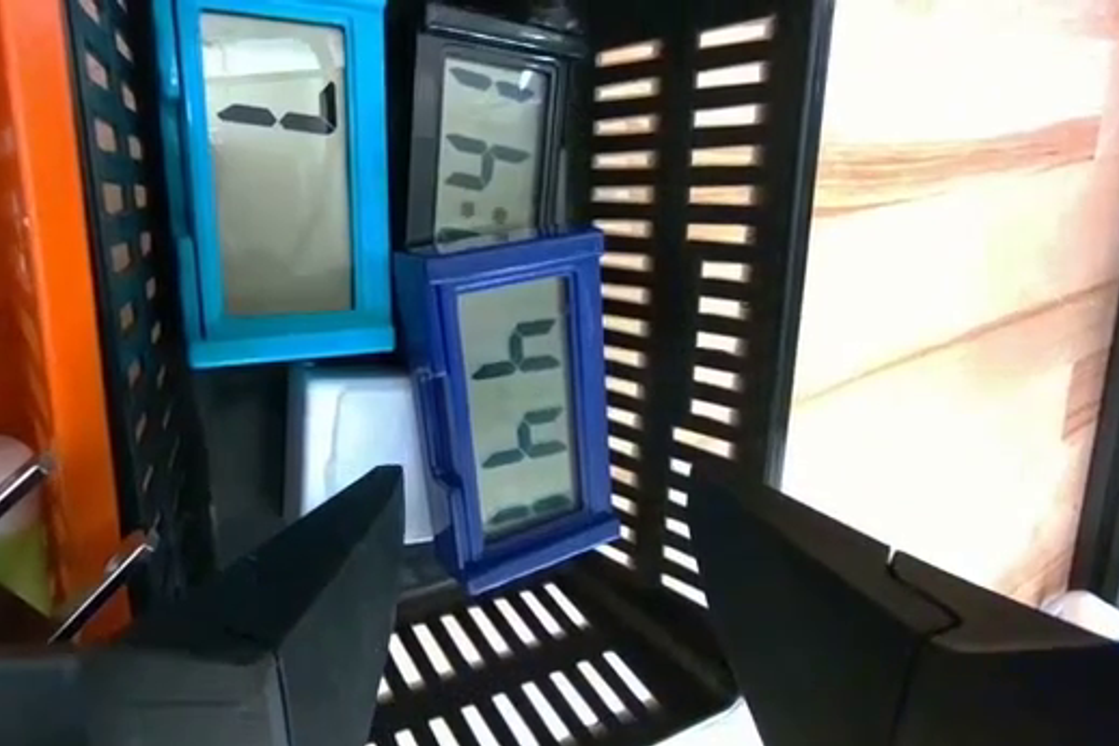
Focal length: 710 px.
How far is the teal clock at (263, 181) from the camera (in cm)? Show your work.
Real size ≈ 3.5 cm
Edge pixels: (164, 184), (386, 178)
Size in the image = √((386 - 164)² + (184 - 178)²) = 222 px
Depth = focal length · real size / size in the image = 710 · 3.5 / 222 = 11.2 cm
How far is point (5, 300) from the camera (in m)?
0.104
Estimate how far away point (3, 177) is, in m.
0.101
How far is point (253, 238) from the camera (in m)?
0.115
